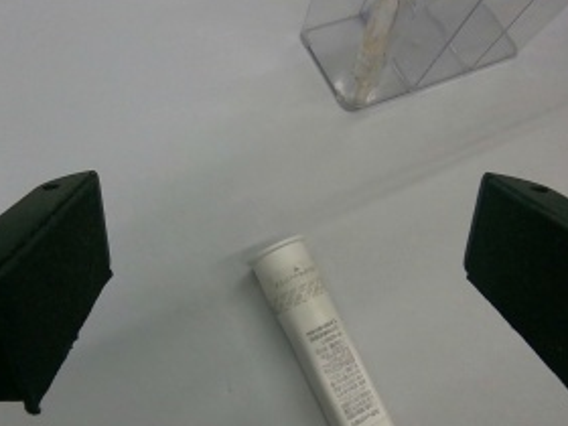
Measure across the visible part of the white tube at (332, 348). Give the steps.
True size ≈ 2.1 cm
Endpoints: (301, 364), (350, 340)
Apparent size = sqrt((350 - 301)^2 + (364 - 340)^2) = 55 px
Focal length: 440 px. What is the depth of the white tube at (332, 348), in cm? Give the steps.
Depth = focal length * true size / apparent size = 440 * 2.1 / 55 = 16.8 cm
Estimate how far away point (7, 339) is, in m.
0.065
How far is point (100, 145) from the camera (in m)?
0.211
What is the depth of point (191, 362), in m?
0.181
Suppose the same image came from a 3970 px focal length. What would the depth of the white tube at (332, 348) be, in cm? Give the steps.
Depth = focal length * true size / apparent size = 3970 * 2.1 / 55 = 151.6 cm
